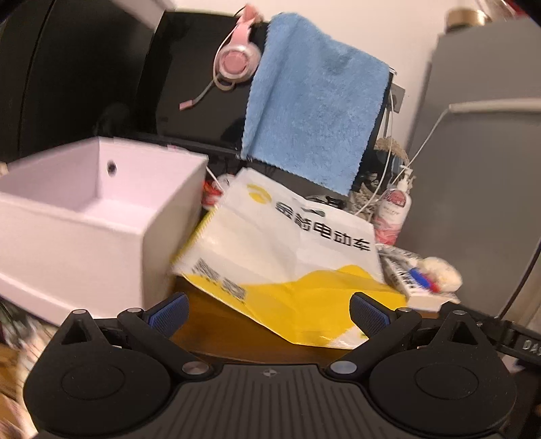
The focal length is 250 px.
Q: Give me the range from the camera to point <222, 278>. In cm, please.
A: about 26.2 cm
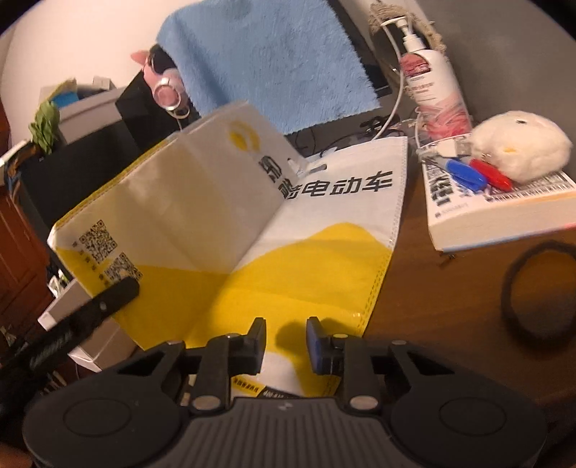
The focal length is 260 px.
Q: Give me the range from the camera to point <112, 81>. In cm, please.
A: about 63.2 cm
